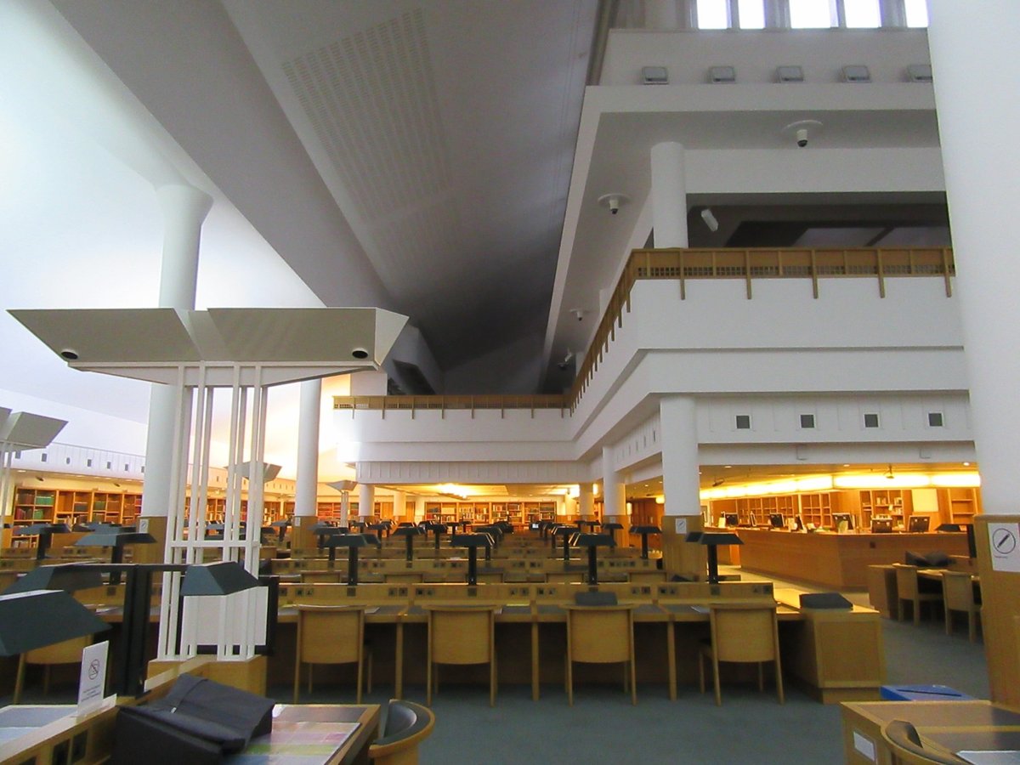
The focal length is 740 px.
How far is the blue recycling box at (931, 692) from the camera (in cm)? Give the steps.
Edge pixels: (880, 696), (971, 696)
Physical size ≈ 36.5 cm
Size in the image = 971 - 880 = 91 px
Distance from the camera = focal length × physical size / size in the image = 740 × 36.5 / 91 = 296.8 cm
